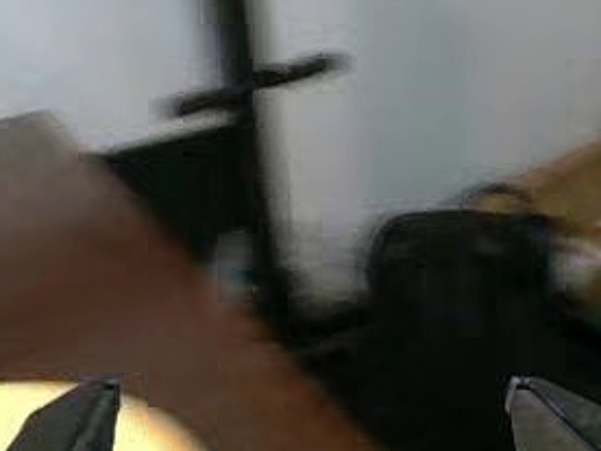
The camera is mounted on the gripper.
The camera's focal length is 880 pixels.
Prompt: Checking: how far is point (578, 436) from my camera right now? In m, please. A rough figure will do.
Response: Point (578, 436) appears at a camera distance of 0.09 meters.

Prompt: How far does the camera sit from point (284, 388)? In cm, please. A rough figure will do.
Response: The distance between the lens and point (284, 388) is 33 centimeters.

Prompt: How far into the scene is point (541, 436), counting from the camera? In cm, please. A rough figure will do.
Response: In camera coordinates, point (541, 436) has a depth of 10 centimeters.

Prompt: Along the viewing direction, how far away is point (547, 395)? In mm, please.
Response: The range from the camera to point (547, 395) is 101 millimeters.

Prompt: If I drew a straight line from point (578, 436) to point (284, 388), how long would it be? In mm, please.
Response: In the real scene, point (578, 436) and point (284, 388) are separated by 244 millimeters, point to point.

